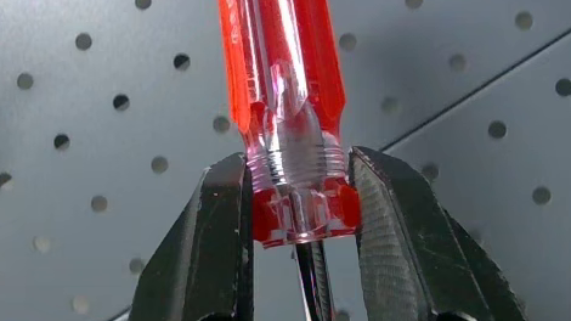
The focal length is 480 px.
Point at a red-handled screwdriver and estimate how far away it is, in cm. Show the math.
Position in the image: (286, 86)
Edges: (242, 134), (339, 121)
Size in the image = √((339 - 242)² + (134 - 121)²) = 98 px
Actual size ≈ 2.0 cm
Depth = focal length · actual size / size in the image = 480 · 2.0 / 98 = 9.8 cm
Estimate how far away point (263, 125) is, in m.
0.098
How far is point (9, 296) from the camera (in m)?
0.199
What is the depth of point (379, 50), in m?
0.186
